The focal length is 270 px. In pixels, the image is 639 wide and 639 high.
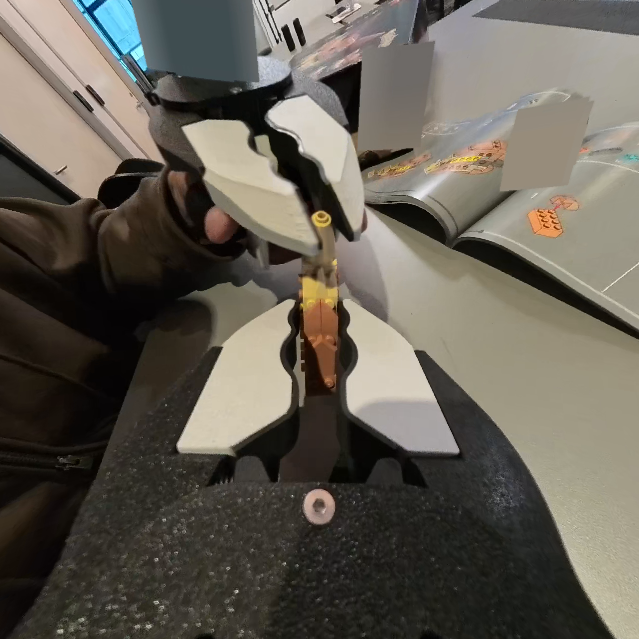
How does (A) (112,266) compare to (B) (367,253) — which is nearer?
(B) (367,253)

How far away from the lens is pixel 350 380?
0.270 feet

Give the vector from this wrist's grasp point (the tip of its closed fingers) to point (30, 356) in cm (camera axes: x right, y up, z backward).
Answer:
(-23.3, -3.8, -7.2)

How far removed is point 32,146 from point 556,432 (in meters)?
2.94

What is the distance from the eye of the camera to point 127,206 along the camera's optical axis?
0.26m

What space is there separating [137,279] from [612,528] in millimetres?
377

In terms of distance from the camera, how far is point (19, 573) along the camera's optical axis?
0.566 ft

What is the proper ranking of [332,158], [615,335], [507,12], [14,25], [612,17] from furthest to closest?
[14,25]
[507,12]
[612,17]
[615,335]
[332,158]

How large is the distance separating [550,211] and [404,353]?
150 millimetres

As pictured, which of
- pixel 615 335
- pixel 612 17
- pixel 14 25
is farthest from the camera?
pixel 14 25

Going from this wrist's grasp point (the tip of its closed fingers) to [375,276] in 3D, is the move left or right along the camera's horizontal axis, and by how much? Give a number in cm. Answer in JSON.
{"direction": "right", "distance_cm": 4.6}

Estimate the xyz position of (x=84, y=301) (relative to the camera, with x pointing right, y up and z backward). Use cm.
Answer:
(-24.6, 1.9, -28.0)

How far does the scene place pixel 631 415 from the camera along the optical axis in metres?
0.12

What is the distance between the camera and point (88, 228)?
11.51 inches

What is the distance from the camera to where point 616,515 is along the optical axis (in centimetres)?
10.2

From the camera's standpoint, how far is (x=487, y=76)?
0.33 meters

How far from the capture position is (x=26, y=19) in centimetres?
207.7

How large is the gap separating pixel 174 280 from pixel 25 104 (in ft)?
9.52

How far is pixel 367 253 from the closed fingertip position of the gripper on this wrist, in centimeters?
11.5

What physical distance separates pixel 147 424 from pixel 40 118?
313.2 centimetres

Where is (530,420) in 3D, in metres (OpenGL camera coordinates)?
(0.101, -0.048, -0.128)

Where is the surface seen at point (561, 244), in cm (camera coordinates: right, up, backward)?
(13.5, 4.2, -15.0)

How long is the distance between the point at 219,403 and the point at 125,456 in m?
0.02

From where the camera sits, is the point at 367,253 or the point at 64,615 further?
the point at 367,253

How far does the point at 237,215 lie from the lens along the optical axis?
0.351 ft

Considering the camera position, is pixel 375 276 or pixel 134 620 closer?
pixel 134 620

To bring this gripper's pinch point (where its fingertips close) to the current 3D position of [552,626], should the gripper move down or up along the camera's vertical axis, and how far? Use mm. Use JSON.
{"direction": "down", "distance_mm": 52}
